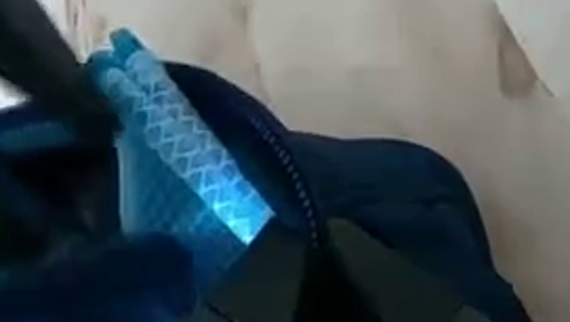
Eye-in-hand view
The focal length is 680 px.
Q1. Work out how far the spot at pixel [32, 47] is from the camera's viewpoint. (in inches) Answer in JSON.
A1. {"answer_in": 5}

Q2. From this vantage point, how far off is the spot at pixel [417, 318]? (in inches) Answer in JSON.
A2. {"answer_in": 3}

Q3. Quick one: depth of the spot at pixel [200, 41]? (in inches) Answer in JSON.
A3. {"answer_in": 12}

Q4. Would you say the spot at pixel [415, 22] lies more than 20 inches from where the camera is? Answer in JSON.
A4. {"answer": false}

Q5. Is distance camera to the spot at pixel [329, 249] smaller than 8 inches? Answer in JSON.
A5. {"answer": true}

Q6. The spot at pixel [152, 47] or the spot at pixel [53, 87], farther from camera? Answer in JSON.
A6. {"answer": "spot at pixel [152, 47]"}

Q7. I want to know how far the spot at pixel [53, 87] is from the spot at pixel [329, 249]. (in inches) Answer in JSON.
A7. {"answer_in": 2}

